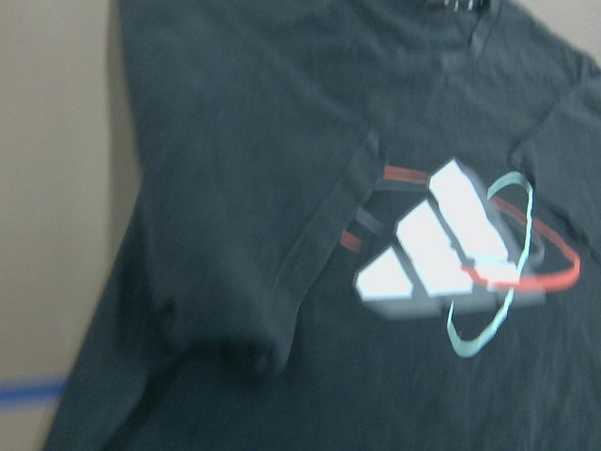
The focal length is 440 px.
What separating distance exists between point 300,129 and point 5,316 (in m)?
0.192

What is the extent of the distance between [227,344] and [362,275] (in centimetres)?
9.4

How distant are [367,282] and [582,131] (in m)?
0.302

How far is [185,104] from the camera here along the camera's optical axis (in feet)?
0.846

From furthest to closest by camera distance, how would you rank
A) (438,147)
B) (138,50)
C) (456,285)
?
1. (438,147)
2. (456,285)
3. (138,50)

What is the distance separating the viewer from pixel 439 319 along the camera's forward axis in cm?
28.9

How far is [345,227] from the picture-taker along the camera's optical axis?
10.98 inches

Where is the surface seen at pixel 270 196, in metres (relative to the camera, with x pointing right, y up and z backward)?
(-0.018, 0.019, -0.265)

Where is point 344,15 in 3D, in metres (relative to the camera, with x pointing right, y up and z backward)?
(0.033, 0.162, -0.332)

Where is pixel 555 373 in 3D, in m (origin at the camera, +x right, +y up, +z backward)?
(0.186, -0.106, -0.318)

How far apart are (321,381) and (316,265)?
0.066 meters

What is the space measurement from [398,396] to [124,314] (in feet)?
0.533

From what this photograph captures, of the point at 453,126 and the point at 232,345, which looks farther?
the point at 453,126

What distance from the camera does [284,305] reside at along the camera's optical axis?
24.9 cm

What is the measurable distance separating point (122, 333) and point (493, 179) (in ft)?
0.952

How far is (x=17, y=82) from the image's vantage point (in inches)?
8.82

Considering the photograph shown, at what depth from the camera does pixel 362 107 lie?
0.314m

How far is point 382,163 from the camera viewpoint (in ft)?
1.008

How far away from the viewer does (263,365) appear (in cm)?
23.3

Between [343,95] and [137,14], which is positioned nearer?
[137,14]

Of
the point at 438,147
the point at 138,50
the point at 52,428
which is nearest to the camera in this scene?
the point at 52,428

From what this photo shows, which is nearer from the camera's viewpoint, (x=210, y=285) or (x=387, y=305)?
(x=210, y=285)

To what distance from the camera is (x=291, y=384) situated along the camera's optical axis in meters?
0.236
